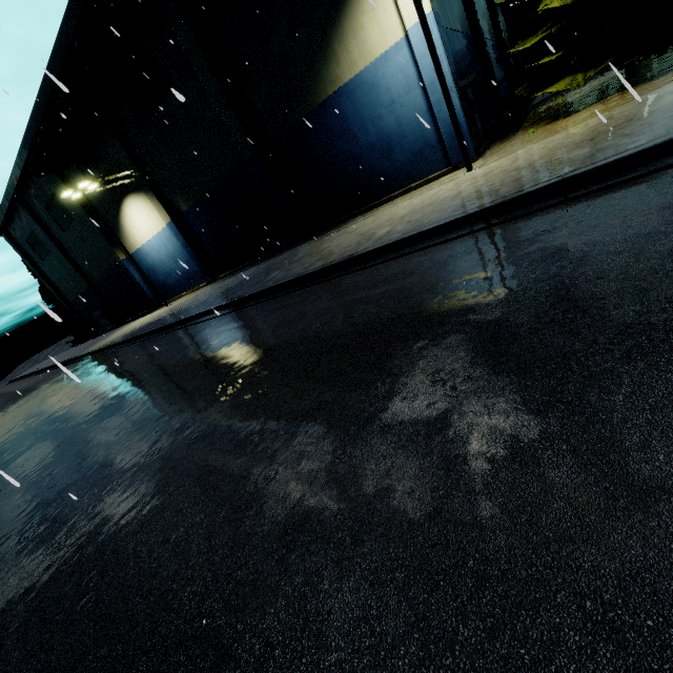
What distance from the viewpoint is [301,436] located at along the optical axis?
335 cm

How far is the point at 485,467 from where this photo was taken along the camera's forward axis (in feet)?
6.96

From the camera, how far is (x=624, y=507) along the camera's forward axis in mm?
1604

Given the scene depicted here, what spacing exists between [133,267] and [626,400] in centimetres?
3644

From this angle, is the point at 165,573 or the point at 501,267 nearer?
the point at 165,573

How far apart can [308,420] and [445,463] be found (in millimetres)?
1624

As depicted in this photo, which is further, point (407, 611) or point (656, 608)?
point (407, 611)

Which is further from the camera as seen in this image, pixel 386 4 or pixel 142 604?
pixel 386 4

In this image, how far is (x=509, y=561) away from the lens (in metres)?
1.64

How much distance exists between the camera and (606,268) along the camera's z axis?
3.31m

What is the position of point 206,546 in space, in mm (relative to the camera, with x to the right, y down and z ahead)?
(-1039, 1678, 2691)

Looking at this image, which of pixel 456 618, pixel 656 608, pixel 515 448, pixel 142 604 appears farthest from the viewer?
pixel 142 604

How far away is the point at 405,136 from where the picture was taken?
14742 millimetres

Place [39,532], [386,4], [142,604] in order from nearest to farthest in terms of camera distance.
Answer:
1. [142,604]
2. [39,532]
3. [386,4]

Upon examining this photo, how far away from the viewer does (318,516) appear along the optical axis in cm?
241

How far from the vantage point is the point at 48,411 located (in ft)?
39.1

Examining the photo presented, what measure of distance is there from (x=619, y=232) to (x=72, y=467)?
8.69 meters

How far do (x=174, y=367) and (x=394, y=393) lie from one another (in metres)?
7.07

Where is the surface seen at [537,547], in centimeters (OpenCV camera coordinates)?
(98, 102, 163)

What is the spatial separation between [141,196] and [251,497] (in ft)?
94.4

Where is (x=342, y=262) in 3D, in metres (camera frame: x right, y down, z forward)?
(0.15, -1.86, 8.44)

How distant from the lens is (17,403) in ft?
65.2

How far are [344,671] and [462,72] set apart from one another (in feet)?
68.7
